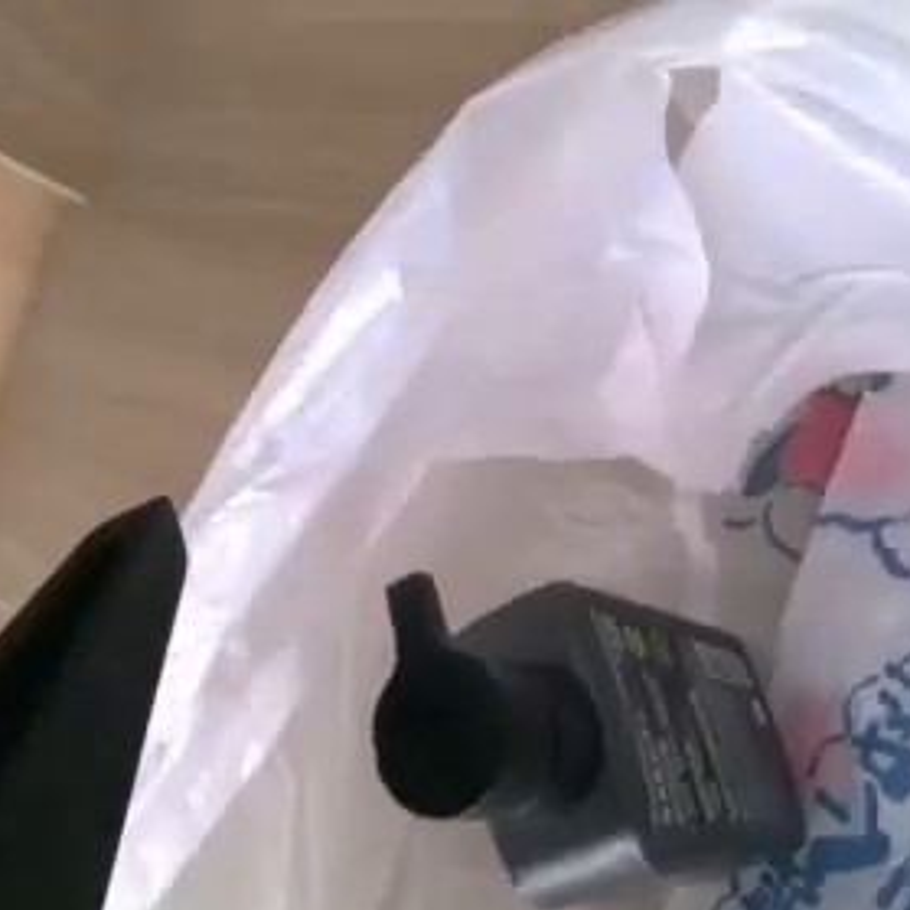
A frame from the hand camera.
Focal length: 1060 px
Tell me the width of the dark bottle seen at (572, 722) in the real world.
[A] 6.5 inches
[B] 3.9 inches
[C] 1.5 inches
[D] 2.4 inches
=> [D]
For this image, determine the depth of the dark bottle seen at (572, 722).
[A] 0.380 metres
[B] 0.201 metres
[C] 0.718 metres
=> [B]
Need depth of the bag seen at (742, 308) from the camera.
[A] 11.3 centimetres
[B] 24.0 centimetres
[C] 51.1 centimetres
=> [B]
